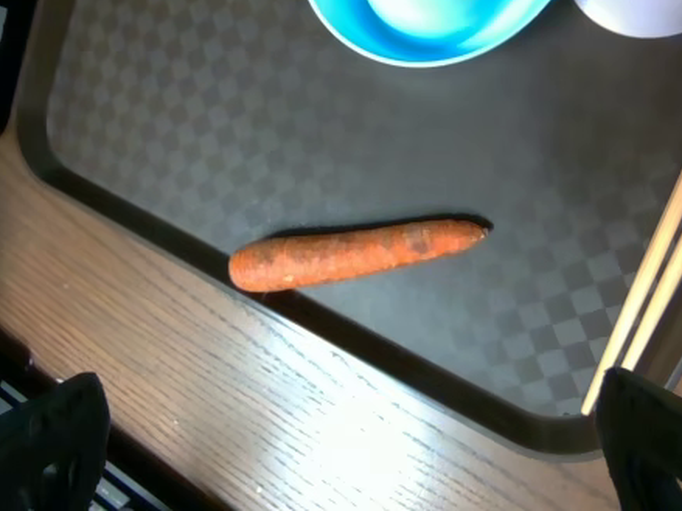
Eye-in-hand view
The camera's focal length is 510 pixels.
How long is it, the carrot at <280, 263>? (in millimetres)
134 mm
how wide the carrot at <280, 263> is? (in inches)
0.9 in
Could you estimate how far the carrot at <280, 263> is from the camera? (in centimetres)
25.9 cm
